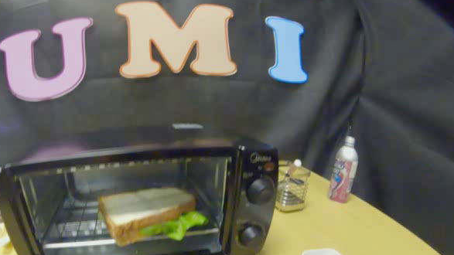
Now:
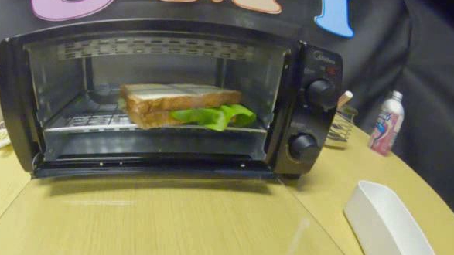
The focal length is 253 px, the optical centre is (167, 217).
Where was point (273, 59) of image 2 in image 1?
[219, 165]
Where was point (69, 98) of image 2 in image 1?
[57, 203]
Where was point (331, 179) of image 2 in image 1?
[286, 247]
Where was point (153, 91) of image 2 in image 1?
[125, 210]
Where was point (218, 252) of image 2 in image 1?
out of view
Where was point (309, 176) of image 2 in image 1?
[264, 251]
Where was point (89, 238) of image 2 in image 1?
out of view
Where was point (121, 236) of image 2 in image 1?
out of view
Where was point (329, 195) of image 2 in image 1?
out of view
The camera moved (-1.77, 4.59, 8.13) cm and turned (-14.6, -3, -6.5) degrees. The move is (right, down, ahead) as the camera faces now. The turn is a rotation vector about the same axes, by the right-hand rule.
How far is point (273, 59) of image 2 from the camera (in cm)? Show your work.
In image 1: (219, 165)
Lens distortion: too large to triangulate
Estimated depth: about 19.5 cm
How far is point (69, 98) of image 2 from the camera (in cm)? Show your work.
In image 1: (57, 203)
Lens distortion: too large to triangulate
Estimated depth: about 28.2 cm
